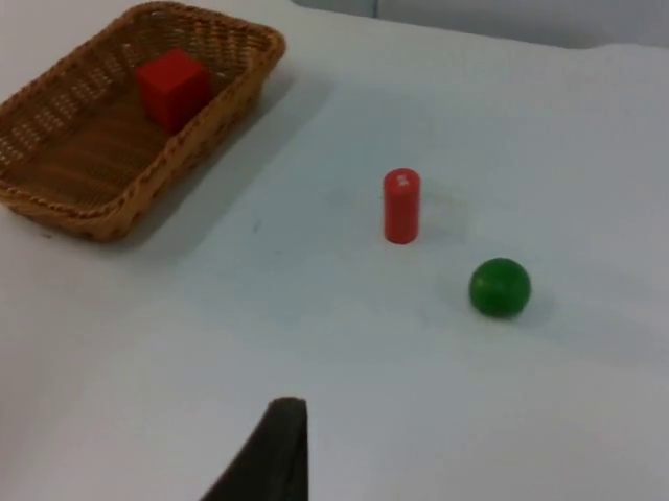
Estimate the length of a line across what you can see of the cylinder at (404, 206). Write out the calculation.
Actual span ≈ 2.8 cm
Endpoints: (384, 206), (419, 206)
Span in the image = 419 - 384 = 35 px
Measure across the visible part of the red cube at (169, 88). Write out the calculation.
Actual span ≈ 7.0 cm
Endpoints: (146, 111), (196, 62)
Span in the image = √((196 - 146)² + (111 - 62)²) = 70 px
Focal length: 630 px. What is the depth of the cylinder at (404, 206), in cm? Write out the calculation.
Distance = focal length × actual span / span in the image = 630 × 2.8 / 35 = 50.4 cm
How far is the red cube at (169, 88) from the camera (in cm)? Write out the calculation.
Distance = focal length × actual span / span in the image = 630 × 7.0 / 70 = 63.0 cm
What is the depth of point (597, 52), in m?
0.69
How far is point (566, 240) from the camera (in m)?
0.52
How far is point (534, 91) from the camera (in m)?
0.65
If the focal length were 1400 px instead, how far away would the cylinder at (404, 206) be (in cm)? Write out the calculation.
Distance = focal length × actual span / span in the image = 1400 × 2.8 / 35 = 112.0 cm
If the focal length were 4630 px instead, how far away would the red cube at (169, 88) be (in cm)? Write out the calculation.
Distance = focal length × actual span / span in the image = 4630 × 7.0 / 70 = 463.0 cm
